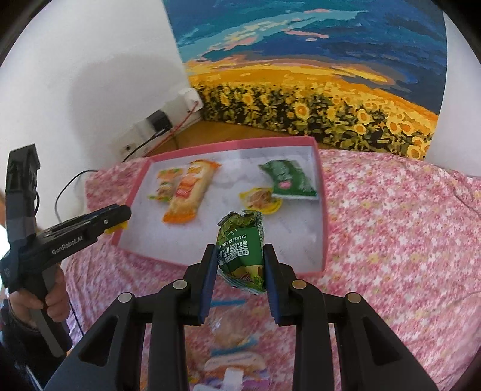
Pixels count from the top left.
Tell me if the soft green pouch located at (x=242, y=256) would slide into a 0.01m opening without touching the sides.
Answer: no
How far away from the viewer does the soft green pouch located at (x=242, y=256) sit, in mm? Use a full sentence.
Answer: The camera is separated from the soft green pouch located at (x=242, y=256) by 105mm.
